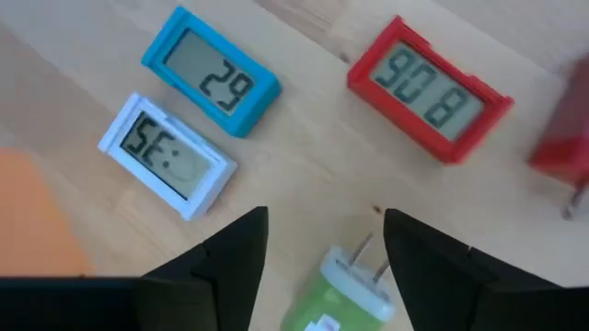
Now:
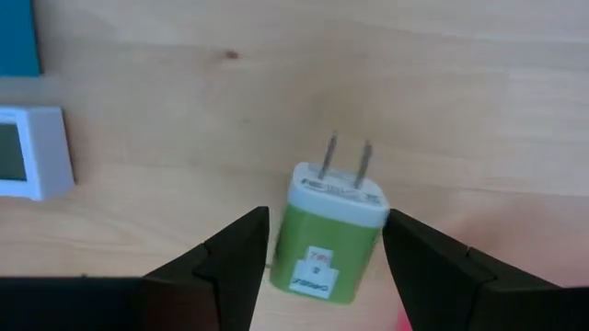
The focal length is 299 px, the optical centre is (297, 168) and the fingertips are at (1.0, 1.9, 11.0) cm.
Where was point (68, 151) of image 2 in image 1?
[219, 193]
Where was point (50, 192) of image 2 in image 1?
[194, 218]
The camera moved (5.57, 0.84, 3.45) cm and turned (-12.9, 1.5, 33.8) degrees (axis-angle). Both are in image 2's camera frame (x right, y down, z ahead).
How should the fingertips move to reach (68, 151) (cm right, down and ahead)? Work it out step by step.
Same point in image 1: (219, 193)
Lens distortion: small
Corrected for the turn = (219, 193) rotated by (12.9, -1.5, -33.8) degrees = (220, 171)
Shift in x = 220 - 68 = 152 px
Pixels from centre = 220 - 297 = -77 px
Depth = (focal length * move right - pixels from centre * move ahead) / shift = (299 * 5.57 - (-77) * 3.45) / 152 = (1665.43 - (-265.65)) / 152 = 1931.08 / 152 = 12.7 cm
Right of the camera = (x - centre x) * depth / focal length = (68 - 297) * 12.7 / 299 = -9.7 cm
Down from the camera = (y - centre y) * depth / focal length = (151 - 168) * 12.7 / 299 = -0.7 cm
Offset = (right, down, depth) - fingertips = (-9.7, -0.7, 12.7) - (1.0, 1.9, 11.0) = (-10.7, -2.6, 1.7) cm
Would the fingertips close on that exact spot? no
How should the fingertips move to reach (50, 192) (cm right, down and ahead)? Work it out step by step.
Same point in image 1: (194, 218)
Lens distortion: small
Corrected for the turn = (194, 218) rotated by (12.9, -1.5, -33.8) degrees = (214, 204)
Shift in x = 214 - 50 = 164 px
Pixels from centre = 214 - 297 = -83 px
Depth = (focal length * move right - pixels from centre * move ahead) / shift = (299 * 5.57 - (-83) * 3.45) / 164 = (1665.43 - (-286.35)) / 164 = 1951.78 / 164 = 11.9 cm
Right of the camera ~ -10.0 cm
Down from the camera ~ 1.0 cm
Offset = (right, down, depth) - fingertips = (-10.0, 1.0, 11.9) - (1.0, 1.9, 11.0) = (-11.0, -0.9, 0.9) cm
Would the fingertips close on that exact spot? no
